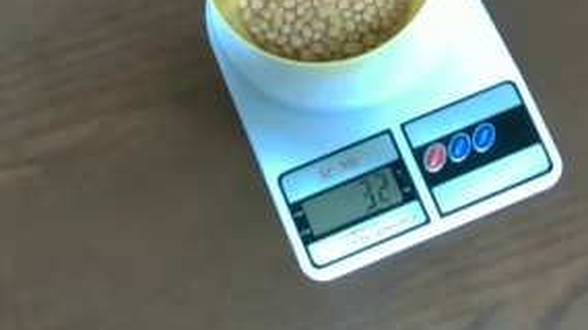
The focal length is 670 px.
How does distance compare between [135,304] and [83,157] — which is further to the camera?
[83,157]

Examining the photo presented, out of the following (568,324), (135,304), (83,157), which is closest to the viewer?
(568,324)

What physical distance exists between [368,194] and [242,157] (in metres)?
0.08

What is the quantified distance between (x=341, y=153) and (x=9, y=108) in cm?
21.1

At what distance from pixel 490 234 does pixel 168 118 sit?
0.652 feet

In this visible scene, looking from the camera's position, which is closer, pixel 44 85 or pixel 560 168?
pixel 560 168

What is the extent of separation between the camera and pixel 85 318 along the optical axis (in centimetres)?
37.9

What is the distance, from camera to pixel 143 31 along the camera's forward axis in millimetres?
423

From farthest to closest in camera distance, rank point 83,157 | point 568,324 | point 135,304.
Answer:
point 83,157
point 135,304
point 568,324

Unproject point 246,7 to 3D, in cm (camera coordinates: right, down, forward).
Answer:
(-2.6, -8.6, 36.5)

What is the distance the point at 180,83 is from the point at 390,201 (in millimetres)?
148

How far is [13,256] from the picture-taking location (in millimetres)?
393

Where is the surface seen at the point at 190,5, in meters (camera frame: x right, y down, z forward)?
(-0.065, -0.101, 0.424)

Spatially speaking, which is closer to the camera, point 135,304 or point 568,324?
point 568,324

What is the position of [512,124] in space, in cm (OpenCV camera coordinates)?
(11.9, -2.2, 36.3)

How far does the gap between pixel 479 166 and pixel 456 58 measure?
0.06 m

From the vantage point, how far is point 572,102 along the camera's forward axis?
0.38 metres

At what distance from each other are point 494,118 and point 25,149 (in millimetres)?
277

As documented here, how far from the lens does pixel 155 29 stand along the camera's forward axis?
1.385 feet

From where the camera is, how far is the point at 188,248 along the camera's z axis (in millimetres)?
384

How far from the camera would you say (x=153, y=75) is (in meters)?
0.41

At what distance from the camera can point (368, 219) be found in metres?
0.36

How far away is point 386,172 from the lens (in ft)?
1.19
